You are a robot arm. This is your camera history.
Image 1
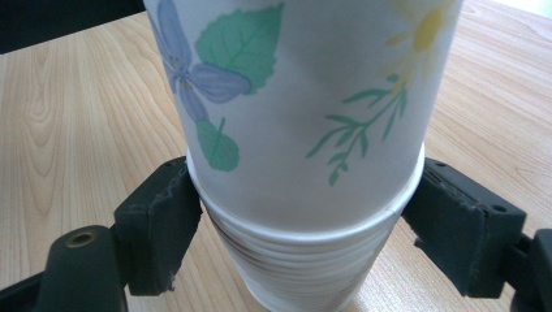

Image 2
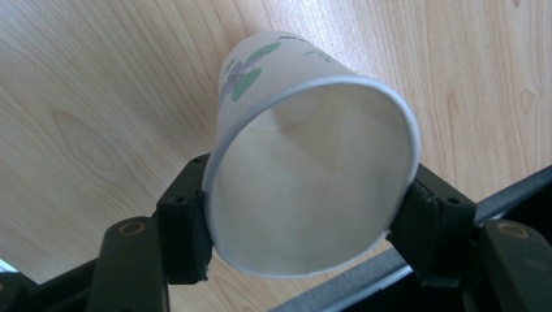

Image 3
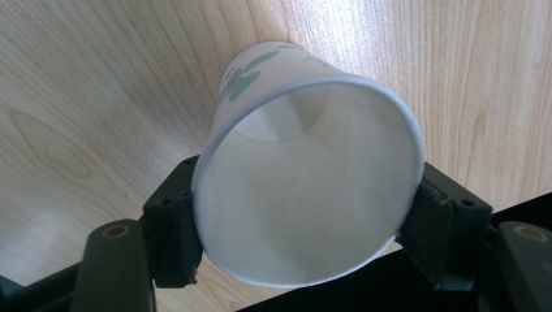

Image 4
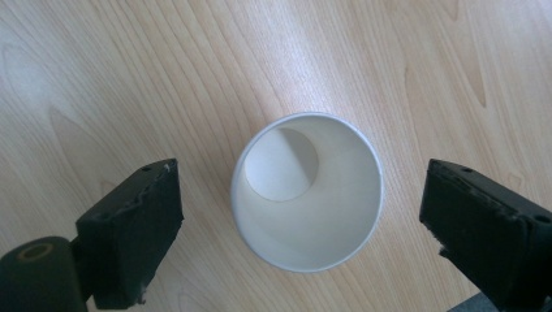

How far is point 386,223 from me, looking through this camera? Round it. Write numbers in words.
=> twenty-three centimetres
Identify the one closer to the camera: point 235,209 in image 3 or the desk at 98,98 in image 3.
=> point 235,209 in image 3
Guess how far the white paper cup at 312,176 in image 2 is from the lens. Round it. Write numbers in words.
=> twelve centimetres
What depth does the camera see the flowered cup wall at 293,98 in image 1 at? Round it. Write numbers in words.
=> four centimetres
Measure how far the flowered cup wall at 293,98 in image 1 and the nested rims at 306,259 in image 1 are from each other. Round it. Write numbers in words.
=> four centimetres
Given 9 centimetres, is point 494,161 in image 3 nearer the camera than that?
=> no
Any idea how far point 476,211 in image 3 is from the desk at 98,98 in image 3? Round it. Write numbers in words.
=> fifteen centimetres
